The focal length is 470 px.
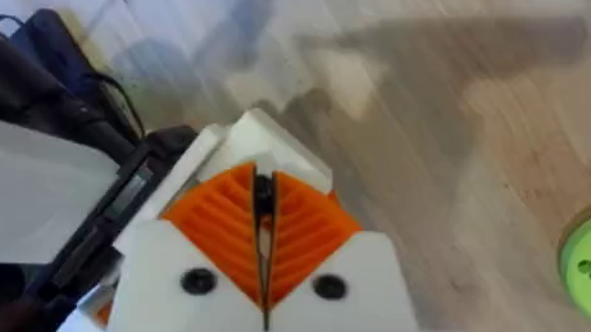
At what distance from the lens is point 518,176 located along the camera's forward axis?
1.174 ft

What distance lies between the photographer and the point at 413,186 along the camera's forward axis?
0.373 meters

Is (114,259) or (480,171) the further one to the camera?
(480,171)

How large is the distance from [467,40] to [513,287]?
19.3cm

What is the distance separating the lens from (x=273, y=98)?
376 millimetres

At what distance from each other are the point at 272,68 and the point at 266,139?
0.591ft

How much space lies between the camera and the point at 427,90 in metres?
0.355

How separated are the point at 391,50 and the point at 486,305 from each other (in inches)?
8.43

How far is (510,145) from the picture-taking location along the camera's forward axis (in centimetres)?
35.4

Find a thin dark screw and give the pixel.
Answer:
[262, 194]

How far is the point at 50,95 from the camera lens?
223 millimetres

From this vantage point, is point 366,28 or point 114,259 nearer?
point 114,259

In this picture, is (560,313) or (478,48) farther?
(560,313)

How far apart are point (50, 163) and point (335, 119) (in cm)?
23.3

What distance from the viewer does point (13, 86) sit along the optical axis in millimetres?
215

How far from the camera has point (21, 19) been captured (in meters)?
0.399

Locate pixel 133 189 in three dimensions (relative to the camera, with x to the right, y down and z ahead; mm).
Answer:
(-72, 10, 203)

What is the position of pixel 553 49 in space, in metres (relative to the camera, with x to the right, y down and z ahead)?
(0.175, -0.080, 0.334)
